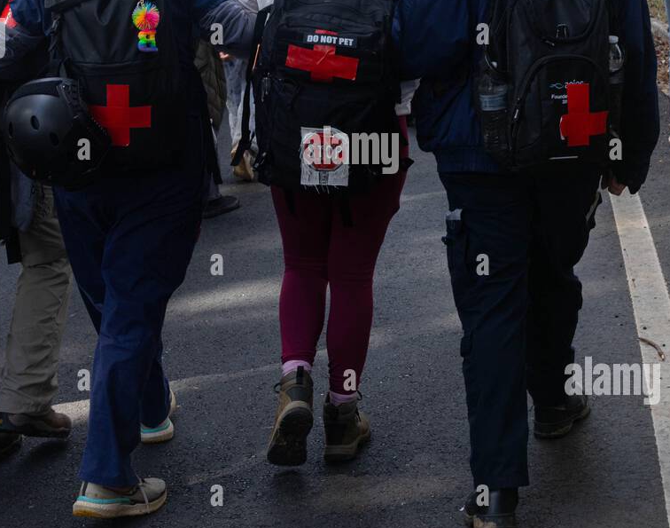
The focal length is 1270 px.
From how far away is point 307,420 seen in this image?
4034 mm

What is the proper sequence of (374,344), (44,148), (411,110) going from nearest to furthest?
(44,148), (411,110), (374,344)

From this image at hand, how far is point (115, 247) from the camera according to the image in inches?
153

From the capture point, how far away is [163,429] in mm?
4473

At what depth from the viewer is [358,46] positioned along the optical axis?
3.63 m

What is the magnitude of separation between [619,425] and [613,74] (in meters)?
1.35

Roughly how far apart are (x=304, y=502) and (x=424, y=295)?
2.09 metres

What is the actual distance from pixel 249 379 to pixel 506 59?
6.58 ft

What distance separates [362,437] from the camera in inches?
170

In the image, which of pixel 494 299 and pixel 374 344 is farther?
pixel 374 344

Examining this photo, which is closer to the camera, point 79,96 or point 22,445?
point 79,96

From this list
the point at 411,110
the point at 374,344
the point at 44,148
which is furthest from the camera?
the point at 374,344

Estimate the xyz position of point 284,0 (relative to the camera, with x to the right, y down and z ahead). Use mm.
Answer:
(-148, -775, 3702)

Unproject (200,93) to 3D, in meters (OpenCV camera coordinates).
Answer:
(-0.43, -0.54, 4.04)

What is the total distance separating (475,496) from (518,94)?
1160 millimetres

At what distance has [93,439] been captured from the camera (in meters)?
3.84

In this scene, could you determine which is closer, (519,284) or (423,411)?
(519,284)

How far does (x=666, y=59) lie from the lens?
12.9 metres

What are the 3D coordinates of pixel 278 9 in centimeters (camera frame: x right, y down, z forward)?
(-17, -75, 371)

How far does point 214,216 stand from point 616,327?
298 centimetres

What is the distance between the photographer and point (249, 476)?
416 cm

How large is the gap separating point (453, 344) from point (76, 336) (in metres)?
1.69

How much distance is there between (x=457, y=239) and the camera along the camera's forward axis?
3.68 metres
